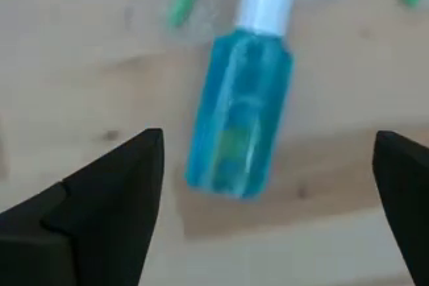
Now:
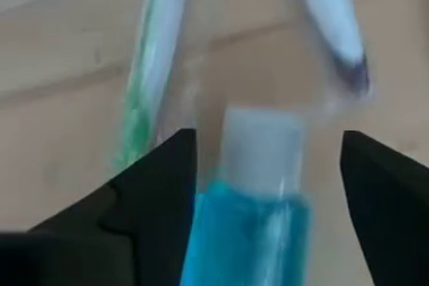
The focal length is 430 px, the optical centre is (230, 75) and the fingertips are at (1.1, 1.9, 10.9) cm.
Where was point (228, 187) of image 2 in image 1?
[240, 28]
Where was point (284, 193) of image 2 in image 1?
[276, 34]
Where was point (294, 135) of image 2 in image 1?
[286, 0]
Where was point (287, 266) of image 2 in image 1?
[273, 87]
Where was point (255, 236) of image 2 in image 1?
[255, 60]
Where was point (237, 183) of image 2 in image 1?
[244, 25]
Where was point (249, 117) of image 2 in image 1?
out of view
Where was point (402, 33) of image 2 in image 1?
out of view
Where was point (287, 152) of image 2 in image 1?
[281, 8]
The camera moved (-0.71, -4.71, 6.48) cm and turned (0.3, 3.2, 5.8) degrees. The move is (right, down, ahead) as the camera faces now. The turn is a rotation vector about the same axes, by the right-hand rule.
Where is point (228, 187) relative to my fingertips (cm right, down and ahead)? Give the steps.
Same point in image 1: (240, 28)
Lens distortion: small
With the camera's turn undone = (240, 28) rotated by (-0.3, -3.2, -5.8) degrees = (211, 31)
Shift in y = 31 - 187 = -156 px
Pixels from centre = 31 - 75 = -44 px
Depth = (focal length * move down - pixels from centre * move ahead) / shift = (430 * (-4.71) - (-44) * 6.48) / (-156) = (-2025.3 - (-285.12)) / (-156) = -1740.18 / (-156) = 11.2 cm
Right of the camera = (x - centre x) * depth / focal length = (228 - 230) * 11.2 / 430 = -0.1 cm
Down from the camera = (y - centre y) * depth / focal length = (187 - 75) * 11.2 / 430 = 2.9 cm
From the fingertips = (right, down, depth) - fingertips = (-0.1, 2.9, 11.2) - (1.1, 1.9, 10.9) = (-1.2, 1.0, 0.3) cm
Would the fingertips close on that exact spot? maybe
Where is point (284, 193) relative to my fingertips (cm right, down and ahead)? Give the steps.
Same point in image 1: (276, 34)
Lens distortion: small
With the camera's turn undone = (276, 34) rotated by (-0.3, -3.2, -5.8) degrees = (248, 33)
Shift in y = 33 - 193 = -160 px
Pixels from centre = 33 - 75 = -42 px
Depth = (focal length * move down - pixels from centre * move ahead) / shift = (430 * (-4.71) - (-42) * 6.48) / (-160) = (-2025.3 - (-272.16)) / (-160) = -1753.14 / (-160) = 11.0 cm
Right of the camera = (x - centre x) * depth / focal length = (284 - 230) * 11.0 / 430 = 1.4 cm
Down from the camera = (y - centre y) * depth / focal length = (193 - 75) * 11.0 / 430 = 3.0 cm
From the fingertips = (right, down, depth) - fingertips = (1.4, 3.0, 11.0) - (1.1, 1.9, 10.9) = (0.3, 1.1, 0.1) cm
Would the fingertips close on that exact spot? maybe
